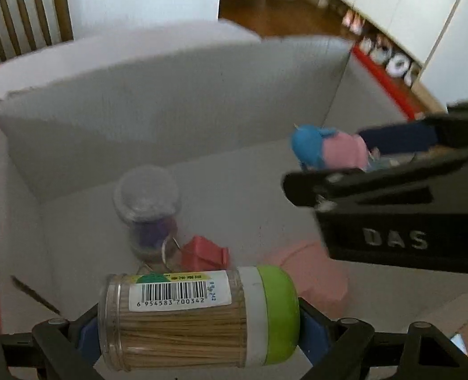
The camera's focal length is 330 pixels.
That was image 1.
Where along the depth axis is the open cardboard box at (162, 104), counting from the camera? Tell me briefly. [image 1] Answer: Depth: 23.4 centimeters.
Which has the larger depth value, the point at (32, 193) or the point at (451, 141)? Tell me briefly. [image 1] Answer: The point at (32, 193) lies farther out.
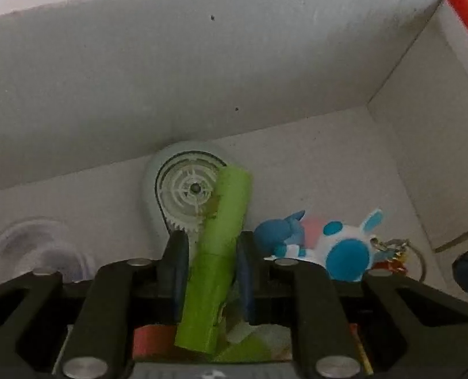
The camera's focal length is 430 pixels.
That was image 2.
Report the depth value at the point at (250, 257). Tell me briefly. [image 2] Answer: The depth is 11.7 centimeters.
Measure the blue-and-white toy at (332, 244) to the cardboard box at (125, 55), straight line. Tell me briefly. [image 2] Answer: Around 10.6 centimeters.
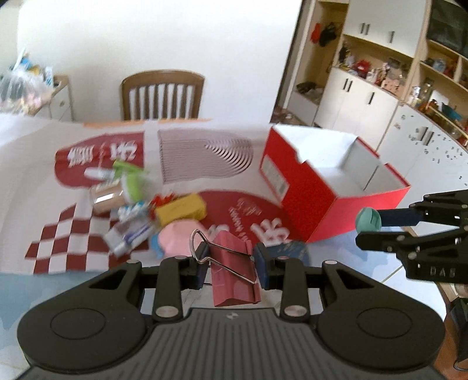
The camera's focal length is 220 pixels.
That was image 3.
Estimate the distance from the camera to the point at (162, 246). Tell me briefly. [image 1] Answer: It's 22.6 centimeters away.
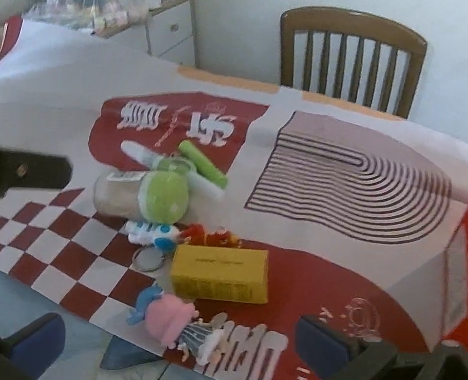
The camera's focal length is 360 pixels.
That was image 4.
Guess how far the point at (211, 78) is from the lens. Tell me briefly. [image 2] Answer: 18.0 centimeters.
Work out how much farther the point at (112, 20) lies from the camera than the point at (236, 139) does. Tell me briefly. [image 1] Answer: 69.5 centimeters, approximately.
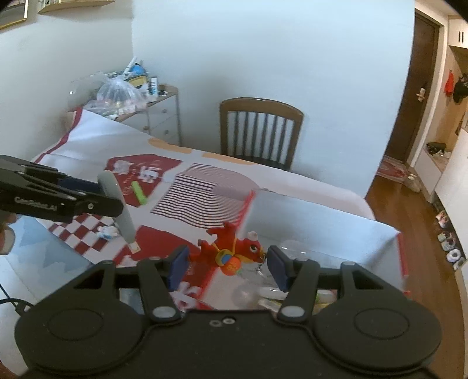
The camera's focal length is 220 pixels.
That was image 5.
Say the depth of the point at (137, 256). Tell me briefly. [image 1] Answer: Approximately 23.6 centimeters.
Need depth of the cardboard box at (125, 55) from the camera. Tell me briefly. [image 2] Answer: 14.8 centimeters, roughly.
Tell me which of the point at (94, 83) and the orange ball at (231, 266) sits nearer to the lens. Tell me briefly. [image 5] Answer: Should be the orange ball at (231, 266).
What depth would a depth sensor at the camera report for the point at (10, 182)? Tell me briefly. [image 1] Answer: I'd estimate 17.7 centimeters.
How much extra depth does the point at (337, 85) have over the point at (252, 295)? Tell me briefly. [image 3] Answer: 198.1 centimeters.
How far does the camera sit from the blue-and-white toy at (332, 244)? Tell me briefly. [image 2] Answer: Looks like 16.5 centimeters.
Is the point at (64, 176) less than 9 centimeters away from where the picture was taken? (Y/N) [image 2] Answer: N.
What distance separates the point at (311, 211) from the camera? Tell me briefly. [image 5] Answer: Looks like 34.8 centimeters.
